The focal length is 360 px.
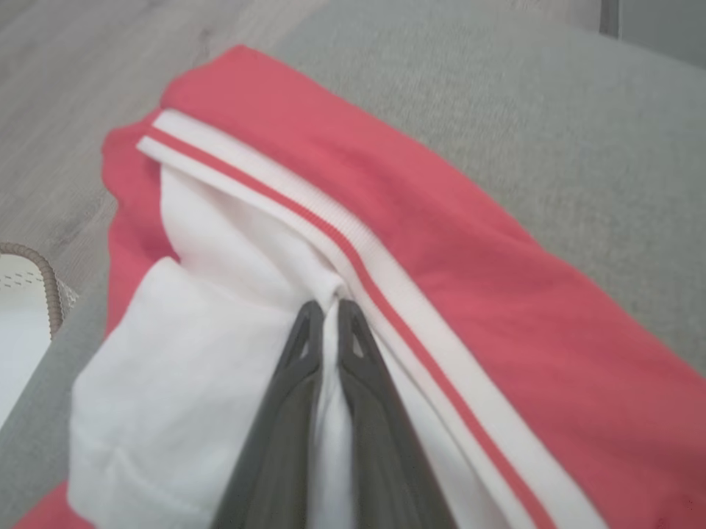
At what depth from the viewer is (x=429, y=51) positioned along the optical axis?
20.1 centimetres

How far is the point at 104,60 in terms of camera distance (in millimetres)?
705

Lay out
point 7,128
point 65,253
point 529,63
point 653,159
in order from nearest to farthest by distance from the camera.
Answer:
point 653,159 → point 529,63 → point 65,253 → point 7,128

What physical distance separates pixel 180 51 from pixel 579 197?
84.6 cm

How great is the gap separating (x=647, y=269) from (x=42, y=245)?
732mm

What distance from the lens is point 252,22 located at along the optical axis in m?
0.782

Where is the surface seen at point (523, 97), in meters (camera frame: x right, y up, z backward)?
(0.083, 0.082, -0.182)

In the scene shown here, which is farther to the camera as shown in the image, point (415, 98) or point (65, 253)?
point (65, 253)

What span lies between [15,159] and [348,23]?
719 mm

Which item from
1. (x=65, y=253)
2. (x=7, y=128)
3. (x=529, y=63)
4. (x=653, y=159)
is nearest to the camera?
(x=653, y=159)

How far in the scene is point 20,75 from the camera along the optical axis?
67.6 centimetres

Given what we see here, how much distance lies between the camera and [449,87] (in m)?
0.185

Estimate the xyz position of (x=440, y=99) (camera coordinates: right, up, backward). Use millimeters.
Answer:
(43, 81, -181)

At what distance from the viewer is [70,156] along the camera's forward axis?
0.609m

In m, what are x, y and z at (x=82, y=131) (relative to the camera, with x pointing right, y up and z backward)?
(-0.502, 0.250, -0.633)

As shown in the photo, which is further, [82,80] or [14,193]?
[82,80]

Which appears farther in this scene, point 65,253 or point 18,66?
point 18,66

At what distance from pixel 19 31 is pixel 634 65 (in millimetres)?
1111

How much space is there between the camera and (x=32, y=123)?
24.82 inches

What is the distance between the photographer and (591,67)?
19.8 centimetres

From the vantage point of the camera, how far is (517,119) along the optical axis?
0.175 metres

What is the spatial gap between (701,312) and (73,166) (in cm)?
80.1

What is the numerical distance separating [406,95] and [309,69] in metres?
0.055
